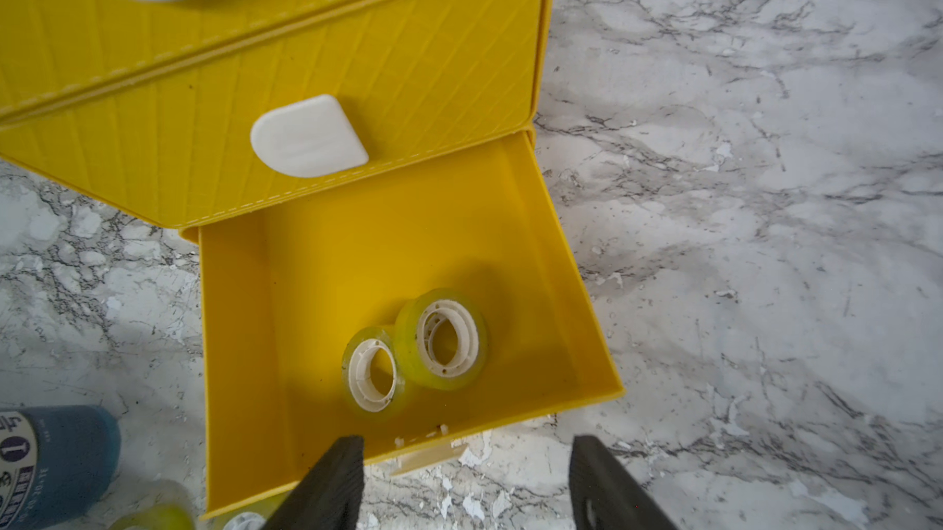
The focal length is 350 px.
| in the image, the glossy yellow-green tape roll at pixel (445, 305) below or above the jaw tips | Above. |
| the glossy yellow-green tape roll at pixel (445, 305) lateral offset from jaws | 0.7cm left. |
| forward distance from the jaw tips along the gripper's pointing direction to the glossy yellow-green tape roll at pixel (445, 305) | 9.1cm. |
